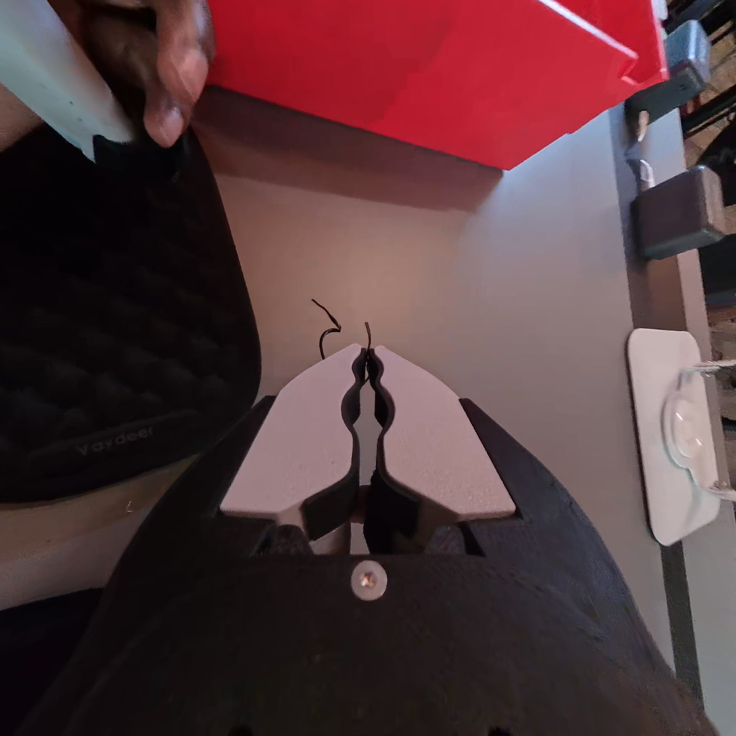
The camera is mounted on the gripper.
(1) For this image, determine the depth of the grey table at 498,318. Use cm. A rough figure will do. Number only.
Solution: 25
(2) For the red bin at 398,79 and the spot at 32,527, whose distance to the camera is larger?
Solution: red bin at 398,79
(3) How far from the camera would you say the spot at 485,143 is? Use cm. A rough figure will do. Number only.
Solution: 23
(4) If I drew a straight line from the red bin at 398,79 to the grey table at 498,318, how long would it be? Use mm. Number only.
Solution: 169
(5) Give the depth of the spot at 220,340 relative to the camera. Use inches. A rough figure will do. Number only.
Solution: 6
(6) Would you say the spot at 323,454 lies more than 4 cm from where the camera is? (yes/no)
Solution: Yes.
